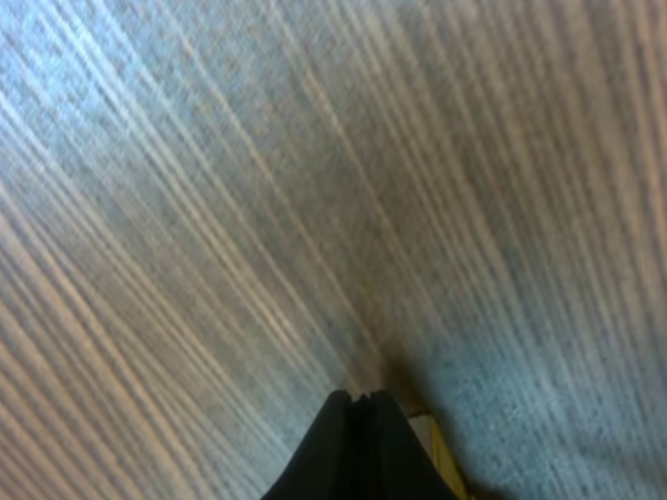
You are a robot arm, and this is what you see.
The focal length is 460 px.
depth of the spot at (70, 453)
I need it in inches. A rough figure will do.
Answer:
Its depth is about 5 in.
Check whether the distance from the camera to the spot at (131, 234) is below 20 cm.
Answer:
Yep.
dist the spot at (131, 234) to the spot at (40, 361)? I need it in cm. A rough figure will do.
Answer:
It's about 5 cm.
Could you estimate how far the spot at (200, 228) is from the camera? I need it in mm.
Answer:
Maybe 99 mm.
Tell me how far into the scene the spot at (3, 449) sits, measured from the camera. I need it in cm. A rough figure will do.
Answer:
Roughly 14 cm from the viewpoint.
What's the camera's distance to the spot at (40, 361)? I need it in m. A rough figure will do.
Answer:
Estimated at 0.12 m.
